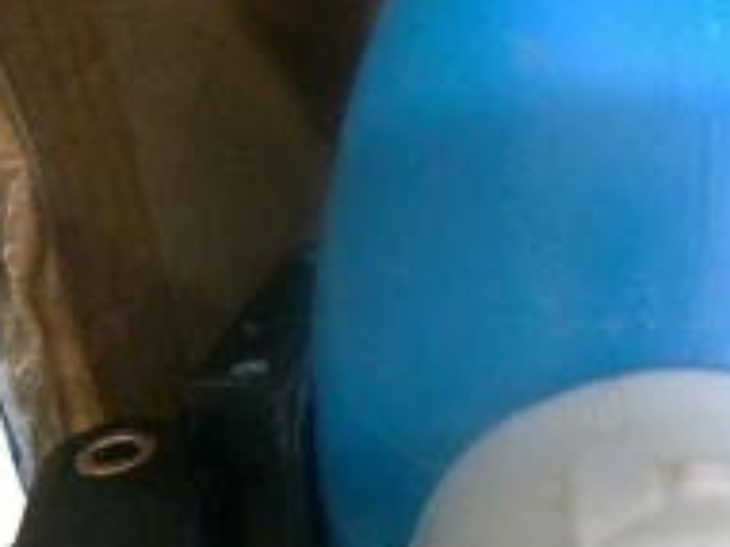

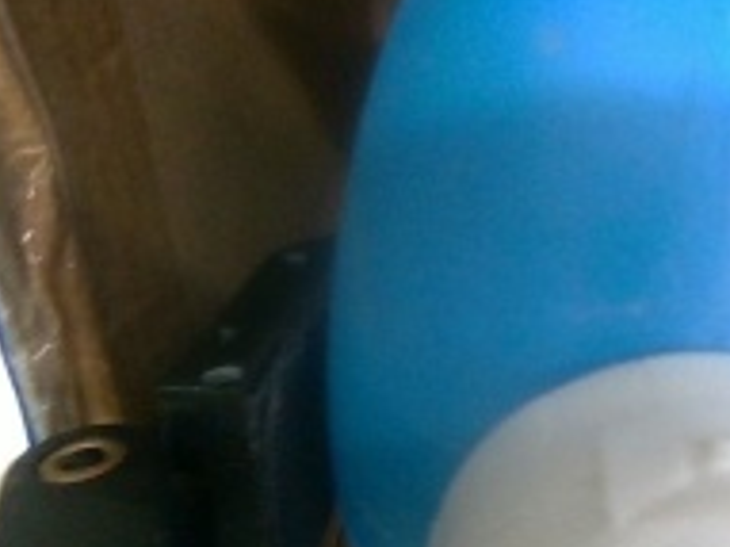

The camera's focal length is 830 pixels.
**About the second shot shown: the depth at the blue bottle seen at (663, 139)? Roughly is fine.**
Seen from the camera, the blue bottle seen at (663, 139) lies at a depth of 6 cm.

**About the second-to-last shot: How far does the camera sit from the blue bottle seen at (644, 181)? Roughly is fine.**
Relative to the camera, the blue bottle seen at (644, 181) sits at a depth of 6 cm.

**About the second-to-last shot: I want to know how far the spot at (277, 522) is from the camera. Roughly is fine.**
The camera is separated from the spot at (277, 522) by 8 cm.

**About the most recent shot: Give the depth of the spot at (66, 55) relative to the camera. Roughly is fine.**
From where the picture was taken, the spot at (66, 55) is about 7 cm away.

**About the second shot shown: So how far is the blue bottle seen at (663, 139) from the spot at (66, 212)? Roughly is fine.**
The segment joining the blue bottle seen at (663, 139) and the spot at (66, 212) has a length of 5 cm.

